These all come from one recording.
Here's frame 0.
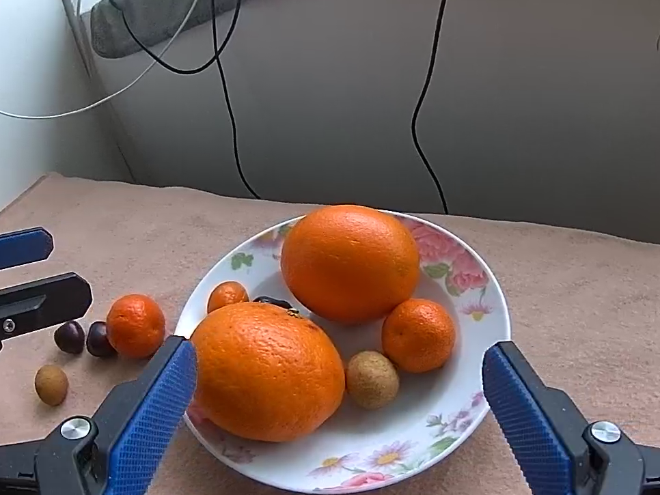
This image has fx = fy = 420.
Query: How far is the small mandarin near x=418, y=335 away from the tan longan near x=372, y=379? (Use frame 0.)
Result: 3.0 cm
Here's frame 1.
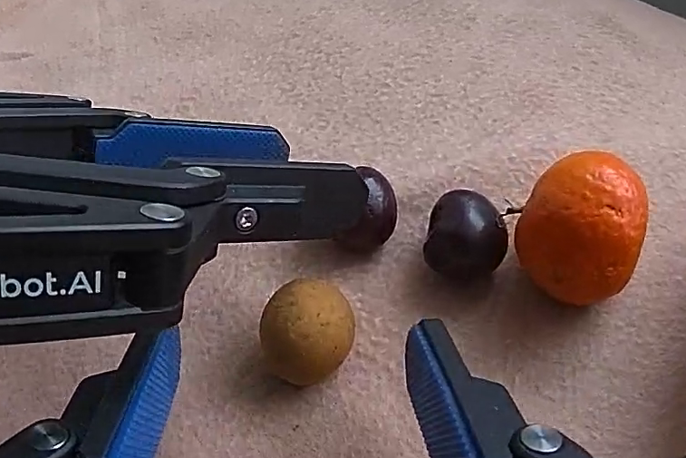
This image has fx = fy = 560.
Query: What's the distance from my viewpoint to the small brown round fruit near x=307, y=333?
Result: 13.4 cm
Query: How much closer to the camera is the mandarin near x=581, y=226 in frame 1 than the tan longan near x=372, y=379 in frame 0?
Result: 6.7 cm
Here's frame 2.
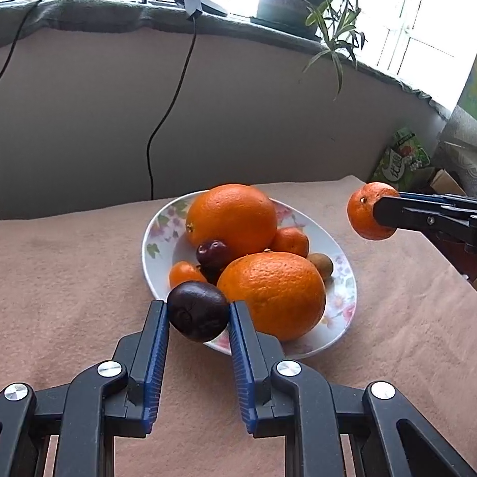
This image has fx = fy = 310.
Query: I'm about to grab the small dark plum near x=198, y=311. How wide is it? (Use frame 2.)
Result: 2.5 cm
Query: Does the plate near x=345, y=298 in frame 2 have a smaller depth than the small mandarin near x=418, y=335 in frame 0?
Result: no
